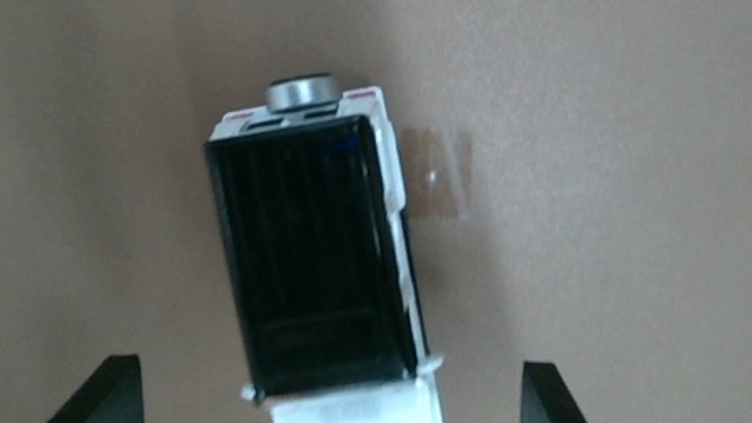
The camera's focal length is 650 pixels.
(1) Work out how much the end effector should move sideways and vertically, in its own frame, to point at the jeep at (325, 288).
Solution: 0.3 cm left, 2.1 cm up
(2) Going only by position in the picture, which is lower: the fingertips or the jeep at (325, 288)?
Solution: The fingertips
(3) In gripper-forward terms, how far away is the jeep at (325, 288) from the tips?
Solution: Approximately 0.5 cm
